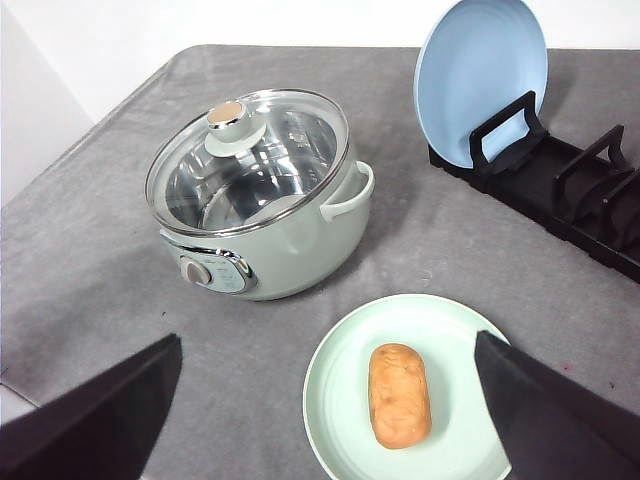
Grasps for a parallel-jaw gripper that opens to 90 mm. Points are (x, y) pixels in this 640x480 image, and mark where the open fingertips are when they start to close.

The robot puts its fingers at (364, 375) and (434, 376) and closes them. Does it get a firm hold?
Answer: Yes

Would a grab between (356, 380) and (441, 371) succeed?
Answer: Yes

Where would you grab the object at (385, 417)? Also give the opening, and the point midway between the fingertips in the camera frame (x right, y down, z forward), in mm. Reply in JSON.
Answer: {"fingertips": [[360, 397], [442, 397]], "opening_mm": 73, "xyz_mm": [64, 142, 406]}

